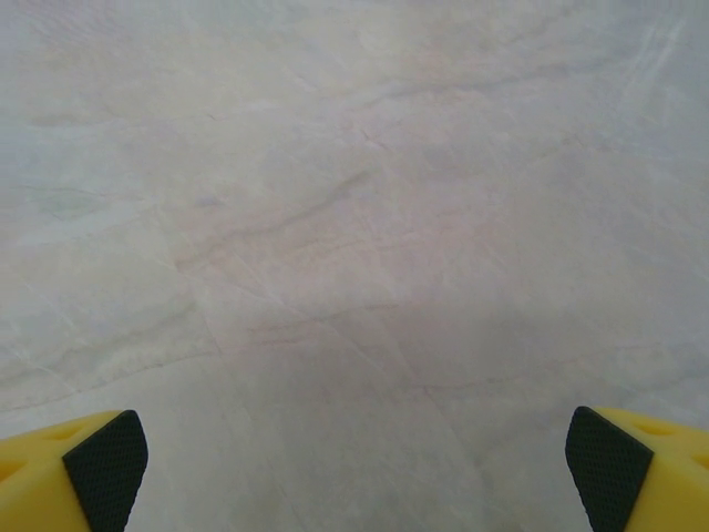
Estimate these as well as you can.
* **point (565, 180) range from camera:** 19 cm.
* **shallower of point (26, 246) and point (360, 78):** Point (26, 246).
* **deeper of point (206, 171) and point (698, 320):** Point (206, 171).
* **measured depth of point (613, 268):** 17 cm.
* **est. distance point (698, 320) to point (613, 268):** 3 cm.
